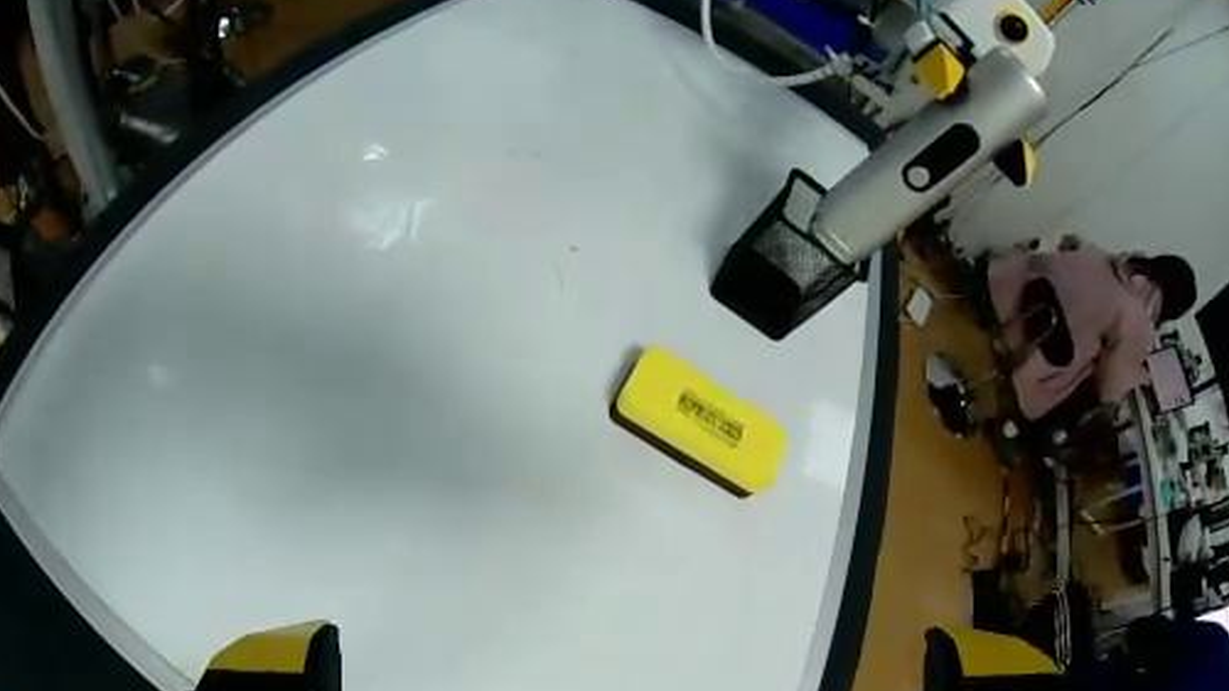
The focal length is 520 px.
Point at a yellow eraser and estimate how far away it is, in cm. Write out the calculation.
Position in the image: (672, 404)
Opposite edges: (626, 376), (778, 472)
Apparent size = √((778 - 626)² + (472 - 376)²) = 180 px
Actual size ≈ 11.3 cm
Distance from the camera = focal length × actual size / apparent size = 520 × 11.3 / 180 = 32.6 cm
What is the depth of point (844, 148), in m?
0.609
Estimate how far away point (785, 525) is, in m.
0.334
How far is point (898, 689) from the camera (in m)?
1.225
